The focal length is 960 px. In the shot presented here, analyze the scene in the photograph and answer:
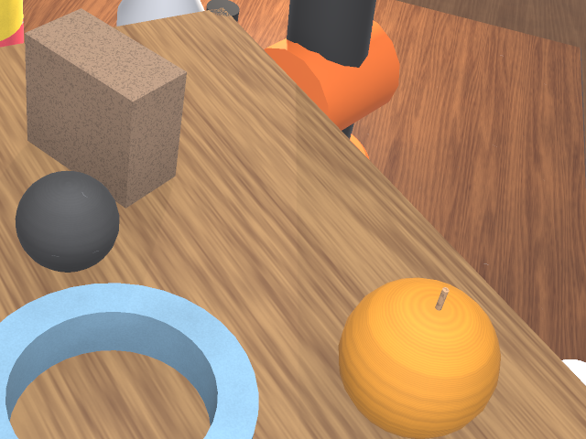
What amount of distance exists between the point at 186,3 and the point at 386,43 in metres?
0.157

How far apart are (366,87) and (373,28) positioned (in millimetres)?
50

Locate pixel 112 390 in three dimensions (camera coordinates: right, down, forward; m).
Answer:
(-0.071, 0.068, 0.378)

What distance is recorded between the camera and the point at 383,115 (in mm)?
908

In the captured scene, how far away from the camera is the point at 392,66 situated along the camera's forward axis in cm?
73.9

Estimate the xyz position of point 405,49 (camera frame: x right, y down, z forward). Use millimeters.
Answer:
(117, -178, 1002)

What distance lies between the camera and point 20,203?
0.401 metres

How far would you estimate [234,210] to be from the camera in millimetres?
467

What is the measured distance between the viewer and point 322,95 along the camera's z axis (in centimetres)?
68.8

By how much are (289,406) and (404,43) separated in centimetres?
68.7

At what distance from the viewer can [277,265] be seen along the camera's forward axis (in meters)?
0.444

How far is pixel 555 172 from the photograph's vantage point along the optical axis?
888 mm

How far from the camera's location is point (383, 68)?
0.732 meters

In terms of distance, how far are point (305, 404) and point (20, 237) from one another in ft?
0.450

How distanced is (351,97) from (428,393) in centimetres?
39.2

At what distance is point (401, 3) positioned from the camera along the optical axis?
1.073m

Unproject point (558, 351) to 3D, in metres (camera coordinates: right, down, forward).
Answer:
(0.200, 0.100, 0.721)

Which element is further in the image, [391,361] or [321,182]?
[321,182]

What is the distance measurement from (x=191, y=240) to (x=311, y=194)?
2.85 inches
